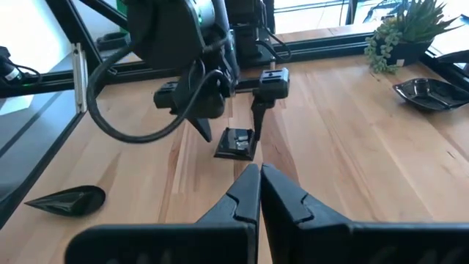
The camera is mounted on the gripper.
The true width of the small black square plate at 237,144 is 61 millimetres.
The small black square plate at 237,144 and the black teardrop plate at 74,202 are 243 millimetres apart.
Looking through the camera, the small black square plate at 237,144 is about 376 millimetres away.
